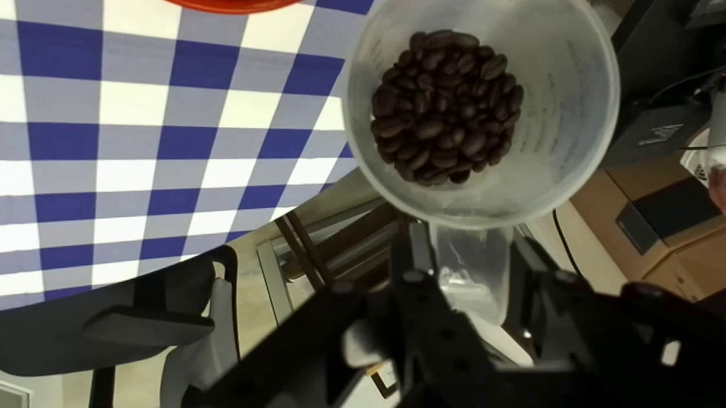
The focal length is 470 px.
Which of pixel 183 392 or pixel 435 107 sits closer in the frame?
pixel 435 107

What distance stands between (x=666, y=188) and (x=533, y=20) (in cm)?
169.2

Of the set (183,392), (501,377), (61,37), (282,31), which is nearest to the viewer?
(501,377)

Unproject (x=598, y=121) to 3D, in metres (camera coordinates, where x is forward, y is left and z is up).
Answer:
(0.152, -0.076, 0.027)

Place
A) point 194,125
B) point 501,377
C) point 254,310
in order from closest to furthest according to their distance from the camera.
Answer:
point 501,377 → point 194,125 → point 254,310

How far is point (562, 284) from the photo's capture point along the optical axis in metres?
0.126

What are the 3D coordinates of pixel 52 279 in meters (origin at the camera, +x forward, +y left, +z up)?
(0.464, 0.299, -0.073)

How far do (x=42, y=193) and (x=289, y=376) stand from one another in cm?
37.1

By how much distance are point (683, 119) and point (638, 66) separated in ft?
0.441

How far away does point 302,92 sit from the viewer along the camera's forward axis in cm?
38.8

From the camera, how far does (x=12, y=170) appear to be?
1.146ft

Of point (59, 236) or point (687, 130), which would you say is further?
point (687, 130)

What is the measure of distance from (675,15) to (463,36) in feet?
0.948

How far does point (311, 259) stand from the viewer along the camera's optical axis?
1.173 meters

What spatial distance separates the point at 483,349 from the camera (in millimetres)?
94

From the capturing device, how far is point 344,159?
18.89 inches

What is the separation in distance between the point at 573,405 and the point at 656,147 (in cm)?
55.8

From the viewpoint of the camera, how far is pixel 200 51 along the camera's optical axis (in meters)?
0.326

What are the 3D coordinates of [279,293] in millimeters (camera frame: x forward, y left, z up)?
(1507, 263, -283)

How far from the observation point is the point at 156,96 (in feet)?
1.124

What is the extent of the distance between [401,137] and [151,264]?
0.401 meters

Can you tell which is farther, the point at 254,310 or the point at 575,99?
the point at 254,310

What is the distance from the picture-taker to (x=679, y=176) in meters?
1.578
